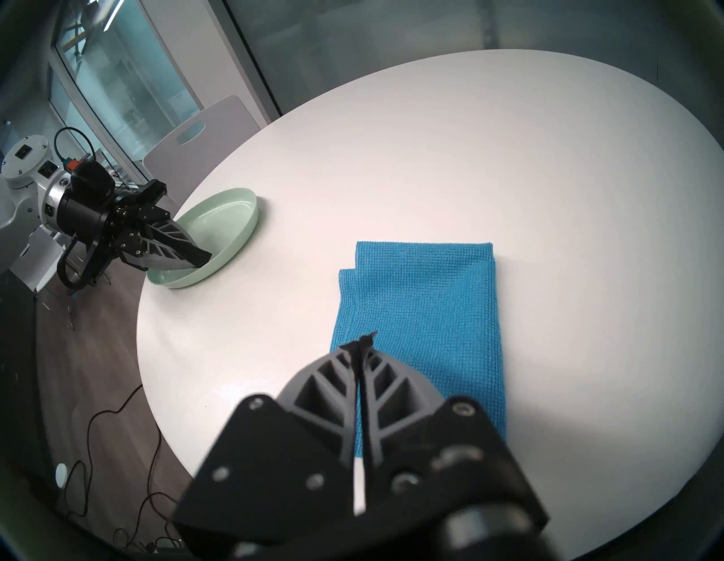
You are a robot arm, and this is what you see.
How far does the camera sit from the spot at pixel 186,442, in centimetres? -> 19.6 centimetres
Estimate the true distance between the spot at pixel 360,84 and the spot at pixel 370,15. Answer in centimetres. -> 33.4 centimetres
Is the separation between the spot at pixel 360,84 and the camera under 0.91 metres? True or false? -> true
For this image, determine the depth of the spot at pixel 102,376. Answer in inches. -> 55.6 inches
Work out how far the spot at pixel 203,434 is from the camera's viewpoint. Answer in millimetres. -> 197 millimetres
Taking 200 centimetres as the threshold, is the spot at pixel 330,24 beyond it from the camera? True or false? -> false
